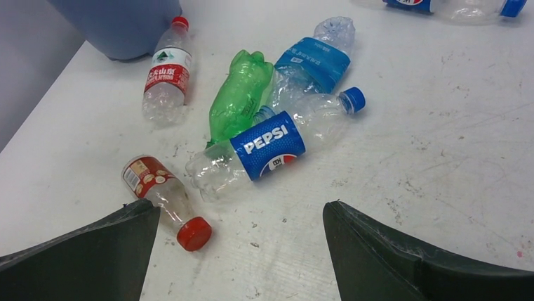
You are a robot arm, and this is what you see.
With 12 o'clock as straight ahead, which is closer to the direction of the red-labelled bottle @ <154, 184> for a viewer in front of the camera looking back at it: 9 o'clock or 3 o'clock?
3 o'clock.
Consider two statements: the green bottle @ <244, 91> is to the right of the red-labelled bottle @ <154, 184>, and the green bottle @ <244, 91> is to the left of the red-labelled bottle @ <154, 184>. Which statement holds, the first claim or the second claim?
The first claim.
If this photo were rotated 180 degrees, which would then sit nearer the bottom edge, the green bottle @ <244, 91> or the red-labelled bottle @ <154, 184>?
The green bottle.
